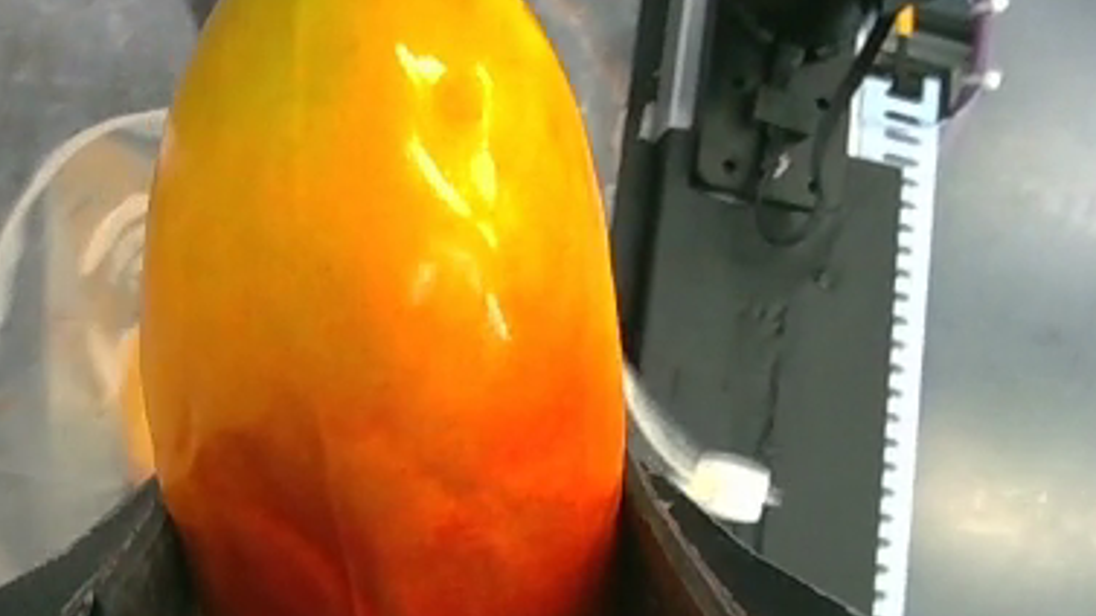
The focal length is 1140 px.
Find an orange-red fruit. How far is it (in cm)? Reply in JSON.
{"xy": [388, 373], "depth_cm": 10.1}
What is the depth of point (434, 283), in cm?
10.0
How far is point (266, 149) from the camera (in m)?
0.102
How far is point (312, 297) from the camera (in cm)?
10.1
